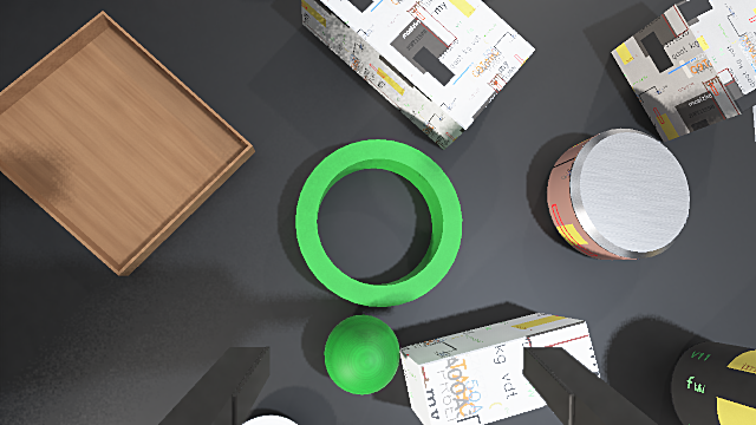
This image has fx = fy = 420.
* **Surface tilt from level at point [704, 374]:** 90°
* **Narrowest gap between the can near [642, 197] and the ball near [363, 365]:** 13.3 centimeters
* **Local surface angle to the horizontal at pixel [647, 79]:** 90°
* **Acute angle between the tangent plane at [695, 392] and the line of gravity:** 0°
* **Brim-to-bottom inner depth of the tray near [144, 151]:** 1.1 centimeters
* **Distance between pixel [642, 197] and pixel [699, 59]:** 9.4 centimeters
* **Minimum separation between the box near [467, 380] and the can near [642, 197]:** 5.0 centimeters
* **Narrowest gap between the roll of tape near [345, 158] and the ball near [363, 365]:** 0.6 centimeters
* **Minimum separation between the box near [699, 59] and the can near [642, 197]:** 3.0 centimeters
